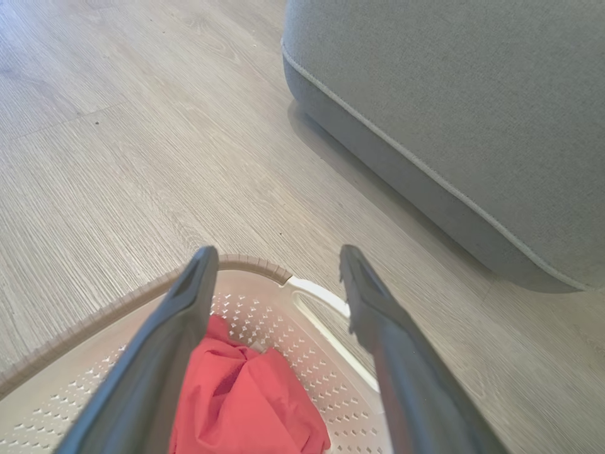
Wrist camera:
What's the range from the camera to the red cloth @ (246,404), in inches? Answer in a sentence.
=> Relative to the camera, the red cloth @ (246,404) sits at a depth of 9.0 inches.
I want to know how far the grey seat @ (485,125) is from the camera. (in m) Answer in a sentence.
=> From the viewpoint of this photo, the grey seat @ (485,125) is 0.344 metres away.
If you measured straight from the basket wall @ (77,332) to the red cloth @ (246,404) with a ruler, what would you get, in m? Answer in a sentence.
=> Measured point to point, the basket wall @ (77,332) and the red cloth @ (246,404) are 0.126 metres apart.
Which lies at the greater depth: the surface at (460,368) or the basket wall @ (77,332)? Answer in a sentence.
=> Ranking the surface at (460,368) and the basket wall @ (77,332) by depth, the farther comes out as the surface at (460,368).
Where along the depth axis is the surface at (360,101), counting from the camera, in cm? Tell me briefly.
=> The depth of the surface at (360,101) is 42.8 centimetres.
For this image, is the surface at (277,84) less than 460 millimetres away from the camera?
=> Nope.
